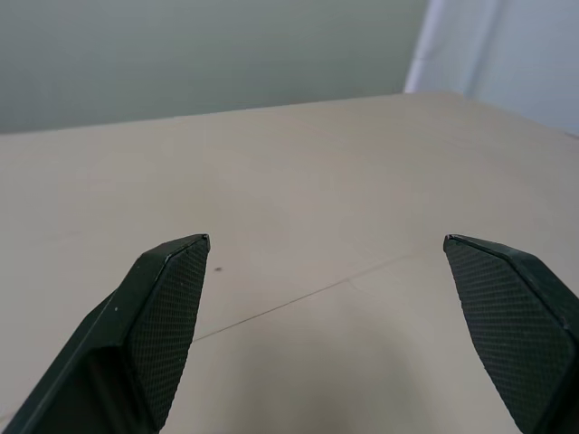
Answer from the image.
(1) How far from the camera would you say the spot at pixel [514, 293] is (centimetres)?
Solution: 7.2 cm
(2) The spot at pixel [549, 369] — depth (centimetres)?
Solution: 6.2 cm
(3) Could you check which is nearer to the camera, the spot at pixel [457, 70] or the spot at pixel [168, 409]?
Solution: the spot at pixel [168, 409]
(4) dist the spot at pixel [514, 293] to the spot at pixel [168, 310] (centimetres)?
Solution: 7.0 cm
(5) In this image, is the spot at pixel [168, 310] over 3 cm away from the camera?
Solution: yep
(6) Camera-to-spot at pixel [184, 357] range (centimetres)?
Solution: 8.2 cm
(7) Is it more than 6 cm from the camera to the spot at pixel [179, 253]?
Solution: yep
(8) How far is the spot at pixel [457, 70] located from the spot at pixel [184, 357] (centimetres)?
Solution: 103.6 cm
